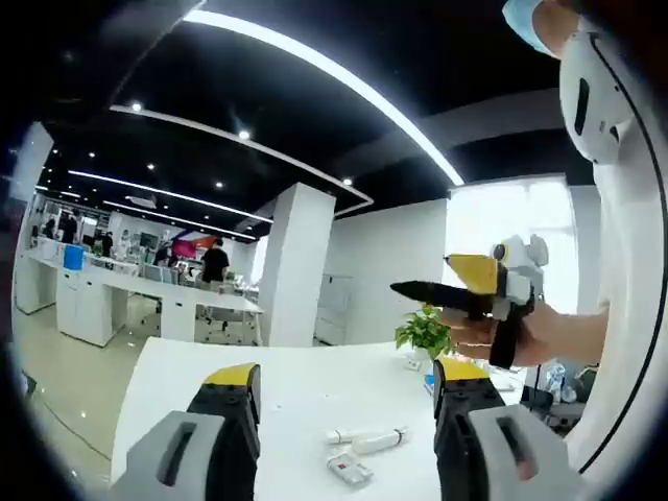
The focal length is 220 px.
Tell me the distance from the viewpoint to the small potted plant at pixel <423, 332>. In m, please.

approx. 1.066m

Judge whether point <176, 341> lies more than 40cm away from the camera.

yes

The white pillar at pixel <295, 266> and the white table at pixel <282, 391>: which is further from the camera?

the white pillar

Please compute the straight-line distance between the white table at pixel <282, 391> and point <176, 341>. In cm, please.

approx. 60.7cm

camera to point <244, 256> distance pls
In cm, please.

approx. 605.8cm

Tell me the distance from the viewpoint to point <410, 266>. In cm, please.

approx. 292.1cm

